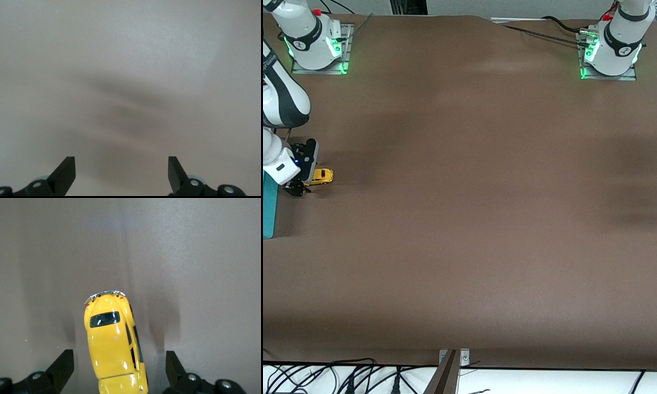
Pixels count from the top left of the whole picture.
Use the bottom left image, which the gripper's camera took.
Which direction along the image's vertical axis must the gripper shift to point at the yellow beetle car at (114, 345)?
up

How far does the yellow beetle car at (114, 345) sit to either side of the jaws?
0.3 centimetres to the left

